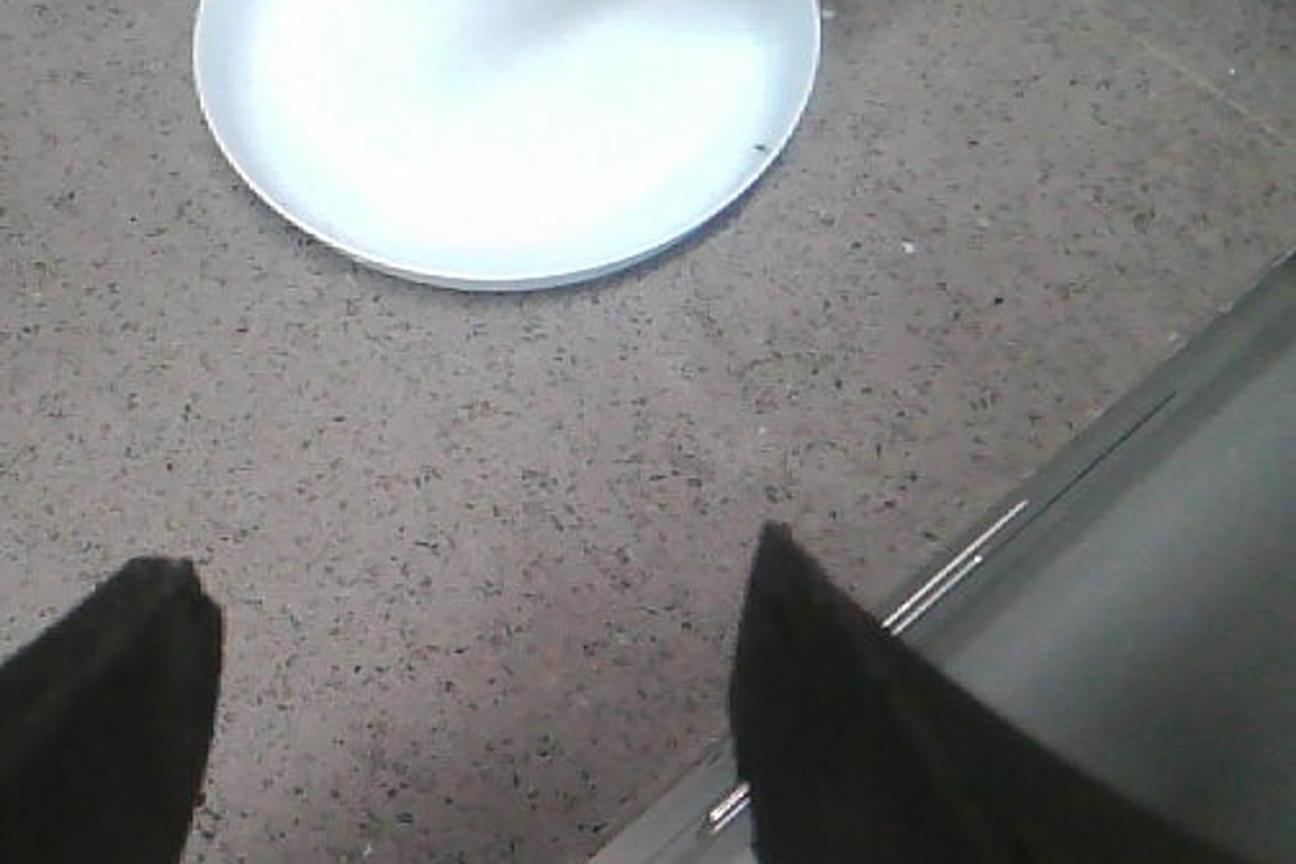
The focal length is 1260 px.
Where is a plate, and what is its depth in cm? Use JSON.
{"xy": [505, 52], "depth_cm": 38.7}
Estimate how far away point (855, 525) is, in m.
0.31
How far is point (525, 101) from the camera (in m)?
0.38
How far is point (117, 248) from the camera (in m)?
0.36
